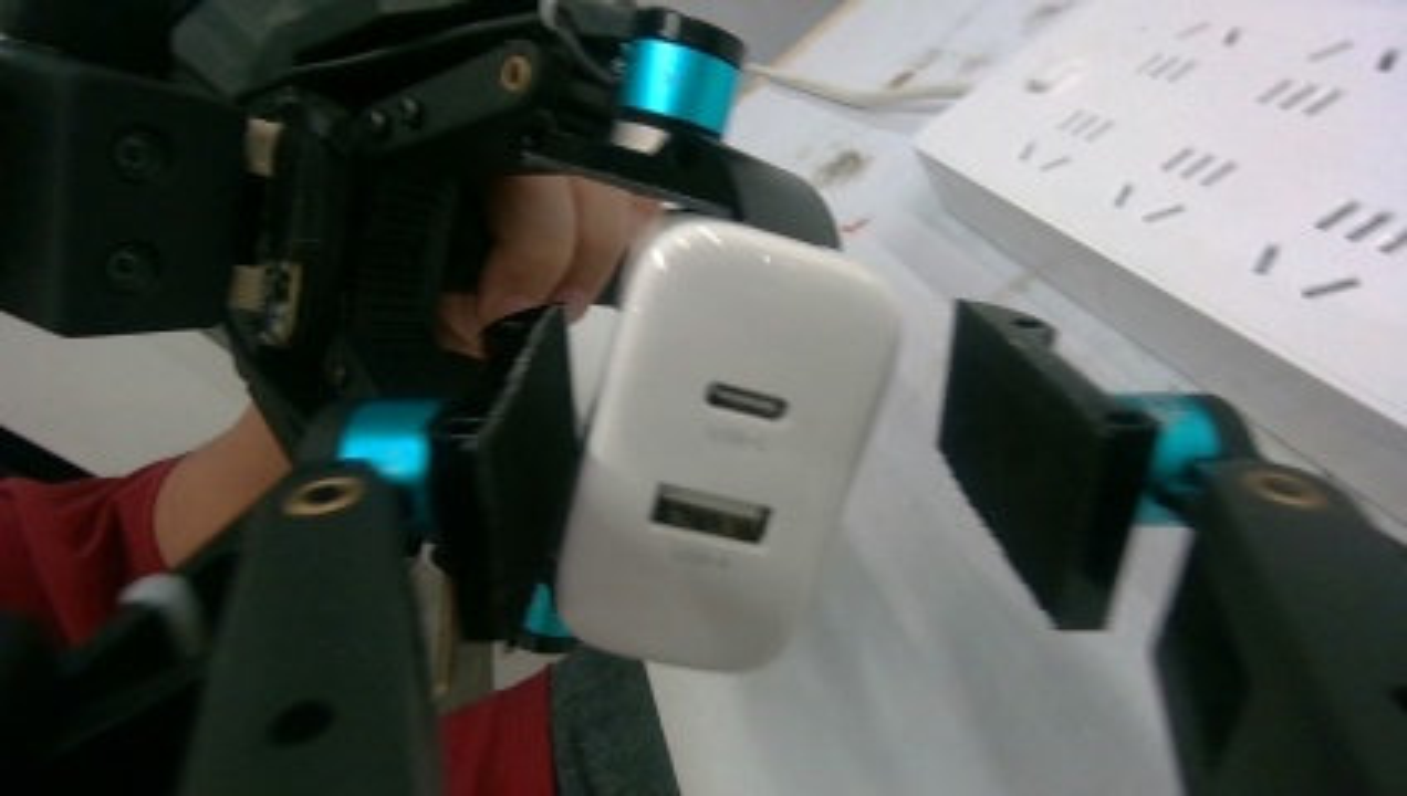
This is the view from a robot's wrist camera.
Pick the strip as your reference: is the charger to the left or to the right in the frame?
left

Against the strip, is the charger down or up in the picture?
down

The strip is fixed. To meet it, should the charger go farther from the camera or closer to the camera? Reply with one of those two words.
farther

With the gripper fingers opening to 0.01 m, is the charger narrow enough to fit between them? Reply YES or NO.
NO

